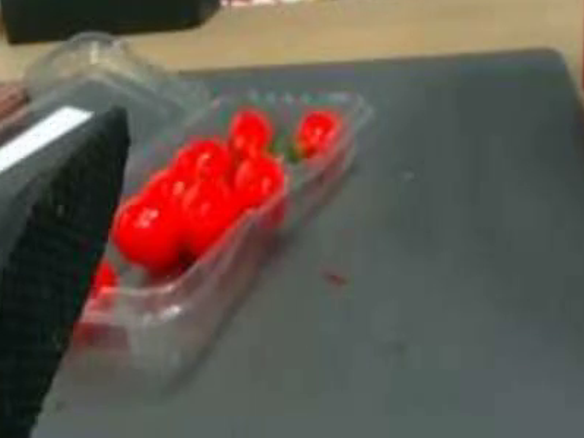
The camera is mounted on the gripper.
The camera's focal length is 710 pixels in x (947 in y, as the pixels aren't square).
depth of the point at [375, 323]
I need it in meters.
0.297

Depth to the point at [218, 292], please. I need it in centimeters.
30.9

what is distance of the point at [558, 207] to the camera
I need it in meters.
0.351

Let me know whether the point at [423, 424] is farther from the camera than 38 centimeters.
No.

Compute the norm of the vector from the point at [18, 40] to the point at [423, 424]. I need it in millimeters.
707

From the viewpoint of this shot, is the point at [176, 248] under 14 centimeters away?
No.

